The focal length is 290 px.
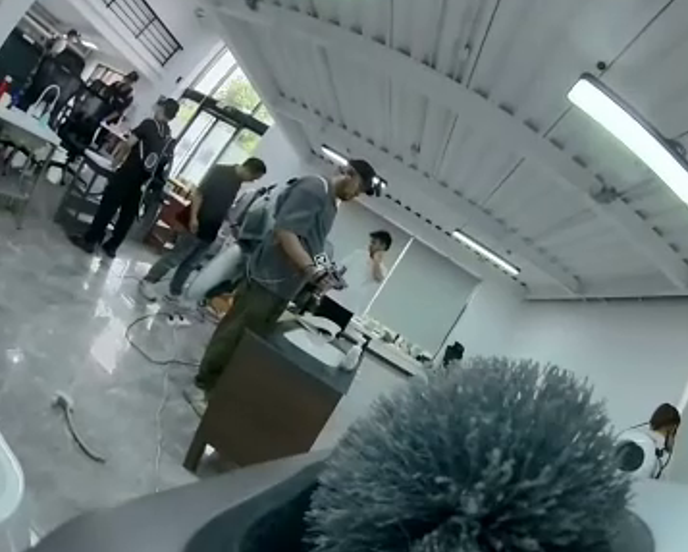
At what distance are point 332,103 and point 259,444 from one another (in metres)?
3.91

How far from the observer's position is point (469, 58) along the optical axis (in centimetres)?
171.5

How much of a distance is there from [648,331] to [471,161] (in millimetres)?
2724

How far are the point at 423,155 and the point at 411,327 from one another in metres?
2.32

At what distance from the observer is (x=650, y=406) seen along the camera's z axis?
154.0 cm

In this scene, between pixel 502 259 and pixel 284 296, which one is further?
pixel 502 259

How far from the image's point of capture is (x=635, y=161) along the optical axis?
1.32 metres

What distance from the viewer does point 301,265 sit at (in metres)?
1.49

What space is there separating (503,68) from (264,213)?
1800 millimetres

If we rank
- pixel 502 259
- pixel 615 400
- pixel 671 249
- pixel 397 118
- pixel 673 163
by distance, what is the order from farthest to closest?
pixel 502 259 → pixel 397 118 → pixel 615 400 → pixel 671 249 → pixel 673 163

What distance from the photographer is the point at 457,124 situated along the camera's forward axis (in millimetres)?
2486

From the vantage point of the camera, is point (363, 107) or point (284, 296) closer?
point (284, 296)

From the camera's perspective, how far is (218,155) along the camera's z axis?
5629 mm

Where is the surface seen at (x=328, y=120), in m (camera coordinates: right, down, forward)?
(-0.304, -2.307, 4.236)

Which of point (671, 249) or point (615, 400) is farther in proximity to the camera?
point (615, 400)

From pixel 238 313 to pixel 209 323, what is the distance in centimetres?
150.1

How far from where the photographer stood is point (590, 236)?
238.4cm

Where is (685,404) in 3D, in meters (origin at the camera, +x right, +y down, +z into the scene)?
(2.752, 1.037, 1.216)

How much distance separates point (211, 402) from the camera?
1158 millimetres

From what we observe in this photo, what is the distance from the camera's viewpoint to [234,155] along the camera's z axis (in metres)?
5.54

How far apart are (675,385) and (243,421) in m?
3.30

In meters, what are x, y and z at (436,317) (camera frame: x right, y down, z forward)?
(1.288, 0.582, 3.938)

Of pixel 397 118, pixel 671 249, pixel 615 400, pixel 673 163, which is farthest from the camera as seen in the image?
pixel 397 118
